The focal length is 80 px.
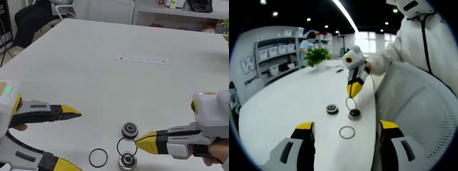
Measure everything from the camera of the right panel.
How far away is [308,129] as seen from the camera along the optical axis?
8.0cm

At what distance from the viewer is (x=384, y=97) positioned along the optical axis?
0.281 m

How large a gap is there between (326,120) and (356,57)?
0.239 m

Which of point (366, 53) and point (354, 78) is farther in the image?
point (366, 53)

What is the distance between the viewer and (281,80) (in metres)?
0.687

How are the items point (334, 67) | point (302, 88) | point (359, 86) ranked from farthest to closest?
point (334, 67), point (302, 88), point (359, 86)

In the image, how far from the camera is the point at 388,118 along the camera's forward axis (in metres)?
0.197

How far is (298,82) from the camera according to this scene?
0.583 metres

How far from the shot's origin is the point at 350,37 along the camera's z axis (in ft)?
13.832

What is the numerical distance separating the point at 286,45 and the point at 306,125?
99.24 inches

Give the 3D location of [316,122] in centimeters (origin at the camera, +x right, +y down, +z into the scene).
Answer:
(-9.7, 11.9, 22.1)

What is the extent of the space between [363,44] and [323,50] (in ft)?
14.016

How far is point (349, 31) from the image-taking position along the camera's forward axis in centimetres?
405.3

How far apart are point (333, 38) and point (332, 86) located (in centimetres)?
511.4

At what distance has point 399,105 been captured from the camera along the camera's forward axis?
168mm

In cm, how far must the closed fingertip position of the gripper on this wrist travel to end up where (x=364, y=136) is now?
10.8

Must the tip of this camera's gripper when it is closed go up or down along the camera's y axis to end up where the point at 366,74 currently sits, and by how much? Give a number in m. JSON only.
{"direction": "up", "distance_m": 0.100}

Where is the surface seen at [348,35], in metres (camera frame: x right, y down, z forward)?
(0.235, -3.450, 4.169)

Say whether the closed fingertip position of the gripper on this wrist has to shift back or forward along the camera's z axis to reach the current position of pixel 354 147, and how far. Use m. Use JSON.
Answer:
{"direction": "forward", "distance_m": 0.031}

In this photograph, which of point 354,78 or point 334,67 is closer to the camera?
point 354,78

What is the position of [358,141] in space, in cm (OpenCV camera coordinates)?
(3.5, 14.3, 16.0)

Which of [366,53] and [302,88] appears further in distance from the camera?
[366,53]

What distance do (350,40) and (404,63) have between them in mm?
5040

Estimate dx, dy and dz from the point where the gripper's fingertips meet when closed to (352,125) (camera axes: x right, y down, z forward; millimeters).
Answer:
(19, 59, 95)

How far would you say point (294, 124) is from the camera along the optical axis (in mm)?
202

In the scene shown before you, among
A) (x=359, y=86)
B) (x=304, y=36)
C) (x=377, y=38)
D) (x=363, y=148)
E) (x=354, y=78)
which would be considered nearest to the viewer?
(x=363, y=148)

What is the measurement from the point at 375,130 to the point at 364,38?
201.35 inches
